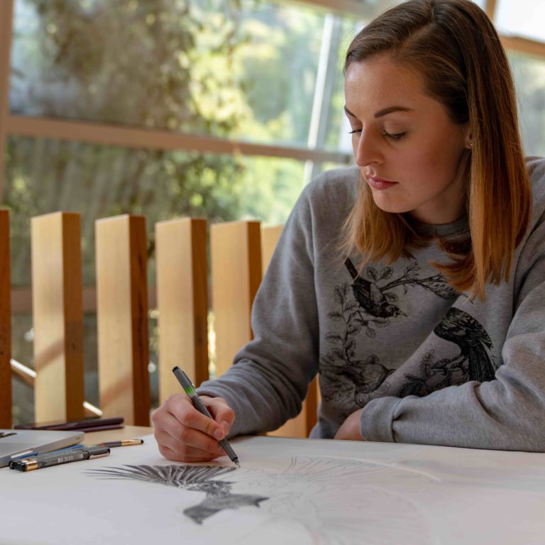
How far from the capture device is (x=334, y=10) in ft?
11.7

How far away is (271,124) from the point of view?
3650 millimetres

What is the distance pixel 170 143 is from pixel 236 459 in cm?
236

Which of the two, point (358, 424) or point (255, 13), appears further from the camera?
point (255, 13)

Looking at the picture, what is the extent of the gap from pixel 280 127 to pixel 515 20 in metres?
1.48

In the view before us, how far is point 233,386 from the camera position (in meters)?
1.33

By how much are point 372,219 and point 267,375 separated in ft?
1.10

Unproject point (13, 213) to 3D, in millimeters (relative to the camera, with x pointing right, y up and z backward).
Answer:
(-977, 221, -2979)

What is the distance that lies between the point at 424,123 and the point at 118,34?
6.89 feet

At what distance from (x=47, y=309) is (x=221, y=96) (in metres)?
1.91

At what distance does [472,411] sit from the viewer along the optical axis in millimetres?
1136

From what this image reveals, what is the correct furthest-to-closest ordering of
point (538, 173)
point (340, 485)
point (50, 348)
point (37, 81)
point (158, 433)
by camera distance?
point (37, 81)
point (50, 348)
point (538, 173)
point (158, 433)
point (340, 485)

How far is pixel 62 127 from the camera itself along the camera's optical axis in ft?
9.65

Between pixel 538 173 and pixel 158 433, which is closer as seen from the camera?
pixel 158 433

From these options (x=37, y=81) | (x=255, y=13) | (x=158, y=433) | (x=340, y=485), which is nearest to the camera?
(x=340, y=485)

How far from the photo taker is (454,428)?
1.14m

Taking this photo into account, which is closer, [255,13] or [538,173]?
[538,173]

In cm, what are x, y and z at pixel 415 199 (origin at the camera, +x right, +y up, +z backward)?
(24, 12, -130)

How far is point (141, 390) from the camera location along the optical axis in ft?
5.64

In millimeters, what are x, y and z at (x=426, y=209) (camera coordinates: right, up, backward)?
(274, 112, -1406)

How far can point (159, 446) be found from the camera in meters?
1.11

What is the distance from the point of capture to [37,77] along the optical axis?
290 cm

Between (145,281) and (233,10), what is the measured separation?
2008 mm
